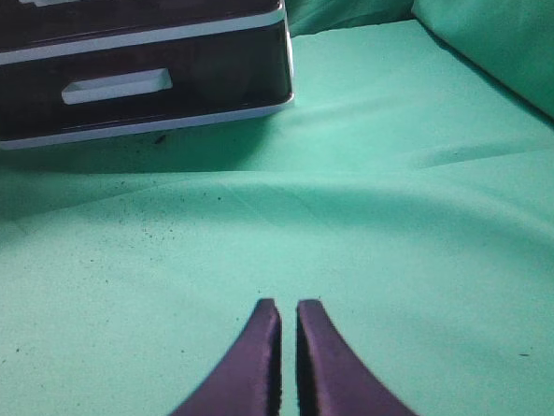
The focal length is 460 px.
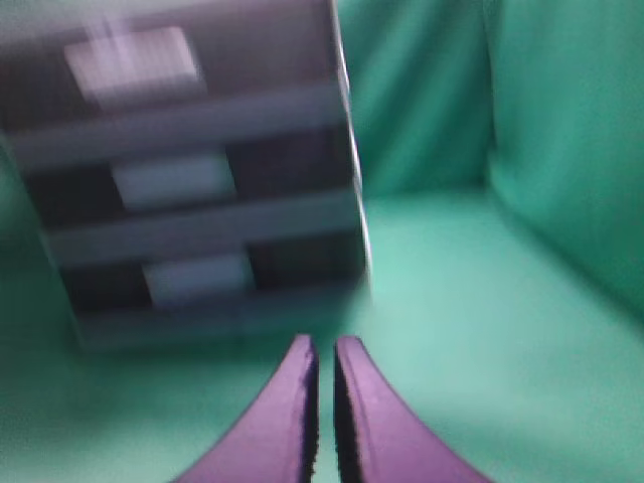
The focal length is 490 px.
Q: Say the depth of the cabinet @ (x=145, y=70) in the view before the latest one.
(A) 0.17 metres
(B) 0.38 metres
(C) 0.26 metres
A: (B) 0.38 metres
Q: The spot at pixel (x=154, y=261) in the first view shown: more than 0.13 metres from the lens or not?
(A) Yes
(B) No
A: (A) Yes
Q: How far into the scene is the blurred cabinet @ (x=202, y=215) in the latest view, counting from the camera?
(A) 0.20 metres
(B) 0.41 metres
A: (B) 0.41 metres
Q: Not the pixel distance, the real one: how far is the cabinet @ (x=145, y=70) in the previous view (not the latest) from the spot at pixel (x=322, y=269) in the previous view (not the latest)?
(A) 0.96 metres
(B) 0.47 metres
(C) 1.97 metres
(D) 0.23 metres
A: (D) 0.23 metres
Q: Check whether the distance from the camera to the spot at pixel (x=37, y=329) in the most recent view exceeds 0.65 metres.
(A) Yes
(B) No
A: (B) No
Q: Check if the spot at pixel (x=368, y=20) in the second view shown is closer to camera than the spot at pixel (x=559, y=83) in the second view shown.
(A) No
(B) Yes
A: (A) No
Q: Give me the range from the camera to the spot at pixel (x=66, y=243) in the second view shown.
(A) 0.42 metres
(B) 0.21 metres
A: (A) 0.42 metres
